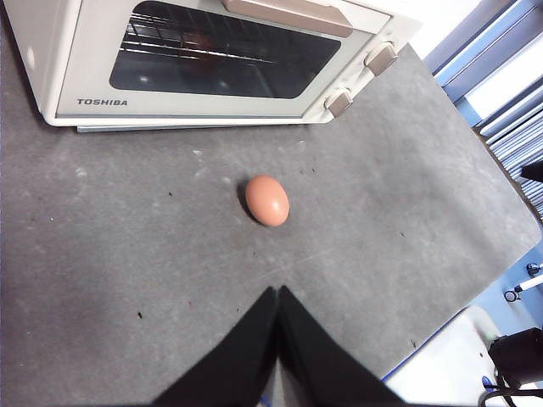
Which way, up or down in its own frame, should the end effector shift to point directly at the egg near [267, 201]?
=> down
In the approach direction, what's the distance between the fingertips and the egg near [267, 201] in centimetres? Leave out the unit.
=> 27.5
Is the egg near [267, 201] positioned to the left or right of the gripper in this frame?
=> left
